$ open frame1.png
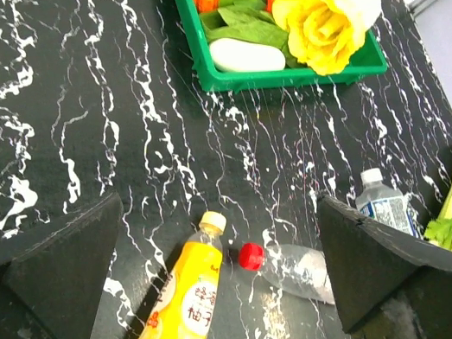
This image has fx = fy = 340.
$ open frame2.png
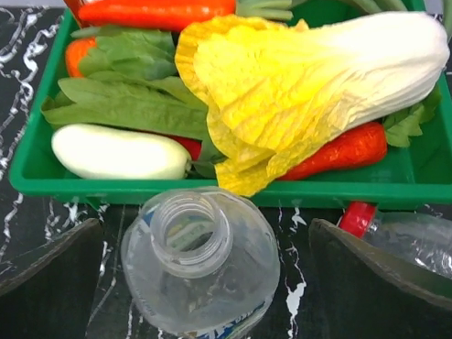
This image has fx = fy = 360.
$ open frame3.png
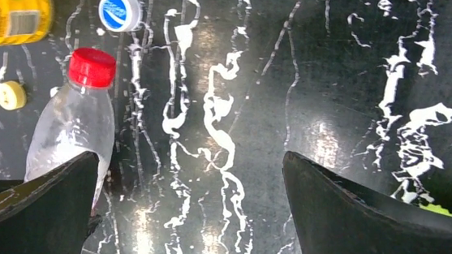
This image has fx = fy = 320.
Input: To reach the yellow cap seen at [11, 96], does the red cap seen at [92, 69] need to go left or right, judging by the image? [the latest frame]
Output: left
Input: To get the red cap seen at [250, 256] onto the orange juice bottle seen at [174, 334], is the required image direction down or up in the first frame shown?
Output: down
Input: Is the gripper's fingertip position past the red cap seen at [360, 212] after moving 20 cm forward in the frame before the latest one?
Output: yes
